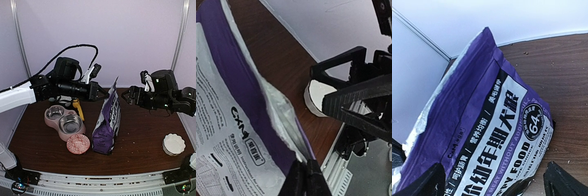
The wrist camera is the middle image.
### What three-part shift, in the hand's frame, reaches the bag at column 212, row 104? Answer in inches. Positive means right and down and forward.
-3.3, -0.3, 2.1

